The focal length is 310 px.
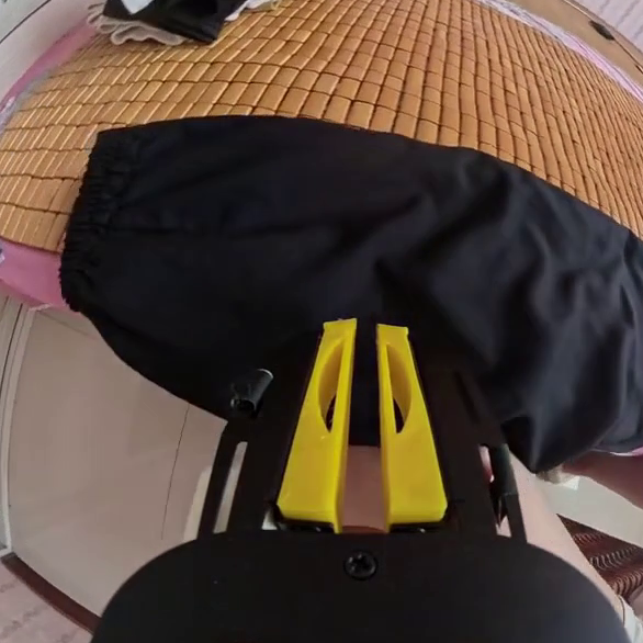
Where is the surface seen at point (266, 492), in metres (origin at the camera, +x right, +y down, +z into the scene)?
(-0.014, 0.038, 0.064)

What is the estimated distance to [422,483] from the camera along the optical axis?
0.06 m

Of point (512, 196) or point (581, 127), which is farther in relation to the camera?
point (581, 127)

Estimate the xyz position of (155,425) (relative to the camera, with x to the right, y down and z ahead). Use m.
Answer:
(-0.441, 0.264, 0.730)

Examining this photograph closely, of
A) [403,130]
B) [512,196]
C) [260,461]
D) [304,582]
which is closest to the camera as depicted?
[304,582]

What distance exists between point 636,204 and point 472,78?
13.06 inches

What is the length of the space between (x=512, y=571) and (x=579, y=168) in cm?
48.9

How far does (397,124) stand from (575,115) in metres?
0.37

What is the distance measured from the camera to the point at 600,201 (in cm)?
28.2

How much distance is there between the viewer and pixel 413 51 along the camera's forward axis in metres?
0.32

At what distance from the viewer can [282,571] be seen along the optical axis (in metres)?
0.04

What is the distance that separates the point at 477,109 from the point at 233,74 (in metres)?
0.30

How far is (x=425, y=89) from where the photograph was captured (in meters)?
0.30

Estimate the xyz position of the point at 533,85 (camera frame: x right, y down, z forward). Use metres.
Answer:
(0.330, -0.398, 0.336)

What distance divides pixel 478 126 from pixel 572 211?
0.16 metres

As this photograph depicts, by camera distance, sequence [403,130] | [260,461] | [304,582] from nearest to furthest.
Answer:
[304,582]
[260,461]
[403,130]

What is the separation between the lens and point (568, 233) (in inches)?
8.15

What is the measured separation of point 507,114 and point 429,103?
12.8cm

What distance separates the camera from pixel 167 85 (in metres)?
0.28

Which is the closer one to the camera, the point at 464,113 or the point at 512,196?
the point at 512,196

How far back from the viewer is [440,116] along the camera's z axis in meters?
0.29

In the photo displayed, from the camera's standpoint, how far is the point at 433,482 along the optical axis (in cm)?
6.2

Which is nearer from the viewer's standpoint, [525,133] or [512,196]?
[512,196]
